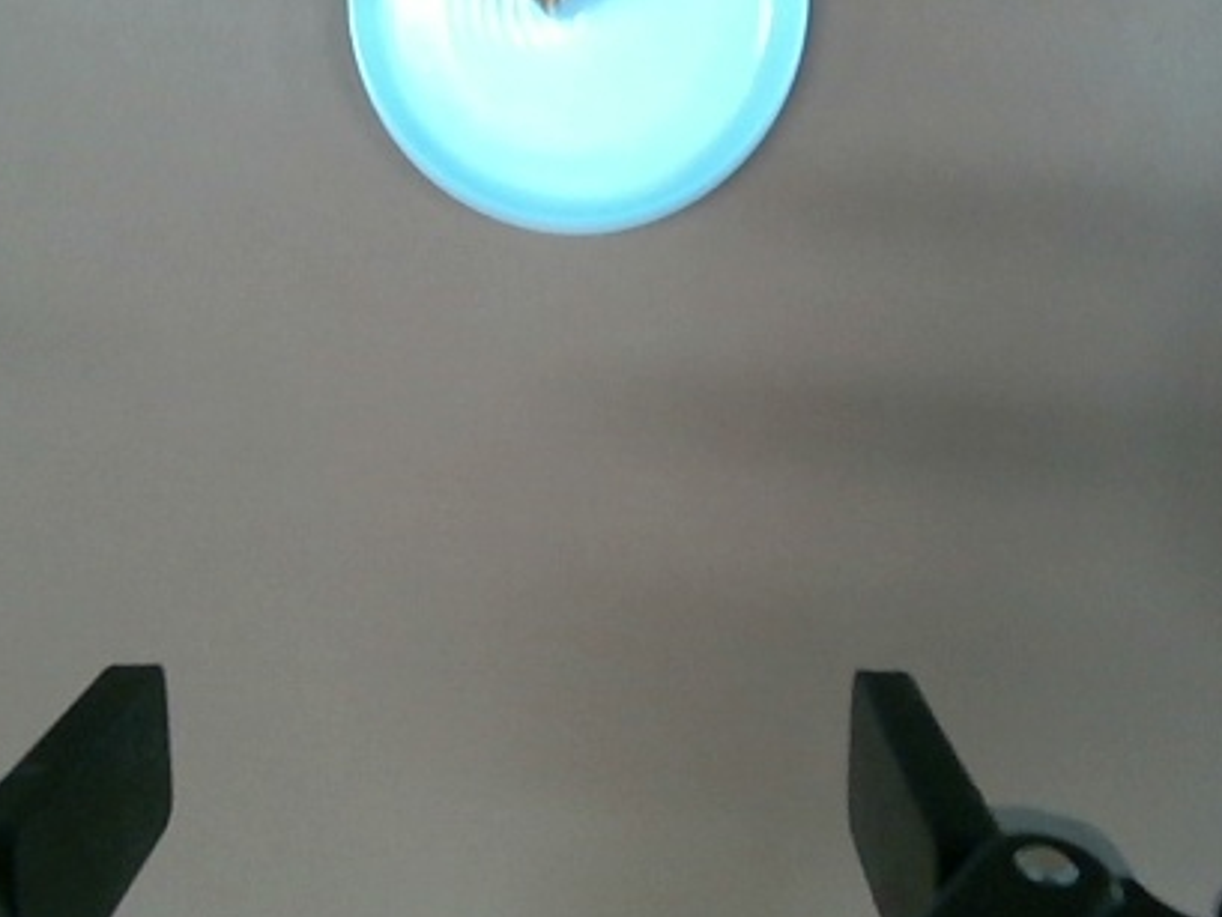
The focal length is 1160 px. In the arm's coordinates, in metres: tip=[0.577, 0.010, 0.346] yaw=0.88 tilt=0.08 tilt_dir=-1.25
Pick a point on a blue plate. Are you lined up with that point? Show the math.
Blue plate: at (590, 117)
Going straight down, the gripper lands at: (594, 314)
Gap right in the image ≈ 0.000 m
Gap up in the image ≈ 0.085 m
Image right, in the arm's axes = (cos(yaw), sin(yaw)) = (cos(0.88), sin(0.88)) = (0.637, 0.771)
Image up, in the arm's axes = (-sin(yaw), cos(yaw)) = (-0.771, 0.637)
Move = gap right · image right + gap up · image up = 0.000 · (0.637, 0.771) + 0.085 · (-0.771, 0.637) = (-0.066, 0.054) m
Target = tip + move = (0.577, 0.010) + (-0.066, 0.054) = (0.511, 0.064) m
Distance to move = √((-0.066)² + 0.054²) = 0.085 m
Lined up (within 0.02 m)? 0.085 ≥ 0.02, so no
